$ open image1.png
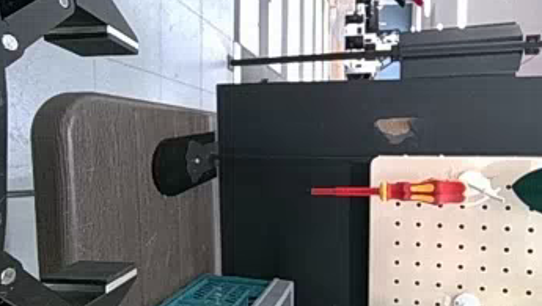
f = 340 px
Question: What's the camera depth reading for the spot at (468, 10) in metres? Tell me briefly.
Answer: Roughly 3.794 m from the viewpoint.

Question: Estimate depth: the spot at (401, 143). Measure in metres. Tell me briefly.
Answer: I'd say 0.513 m.

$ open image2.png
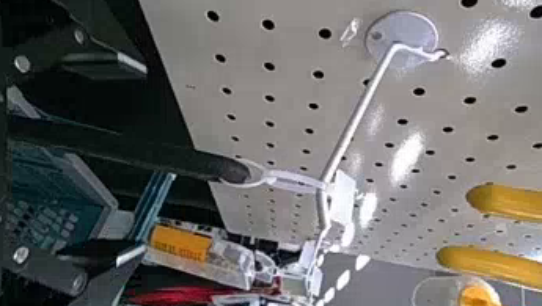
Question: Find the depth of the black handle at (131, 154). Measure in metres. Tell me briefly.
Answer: About 0.127 m.

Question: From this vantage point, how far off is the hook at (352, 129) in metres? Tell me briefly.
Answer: Depth: 0.137 m.

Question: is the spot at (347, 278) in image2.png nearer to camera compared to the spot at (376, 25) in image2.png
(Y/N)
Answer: N.

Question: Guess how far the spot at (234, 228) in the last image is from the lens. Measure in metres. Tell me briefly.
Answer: Roughly 0.496 m from the viewpoint.

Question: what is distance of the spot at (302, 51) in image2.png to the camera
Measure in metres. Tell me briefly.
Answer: Its depth is about 0.184 m.

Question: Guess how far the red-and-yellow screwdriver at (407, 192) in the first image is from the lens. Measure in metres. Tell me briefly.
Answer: Roughly 0.428 m from the viewpoint.

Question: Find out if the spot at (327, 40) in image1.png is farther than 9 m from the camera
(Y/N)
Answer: N.

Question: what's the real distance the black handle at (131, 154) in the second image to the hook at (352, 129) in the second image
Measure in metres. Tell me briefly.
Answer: Straight line: 0.085 m.

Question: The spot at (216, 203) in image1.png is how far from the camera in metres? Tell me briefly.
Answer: Roughly 0.605 m.

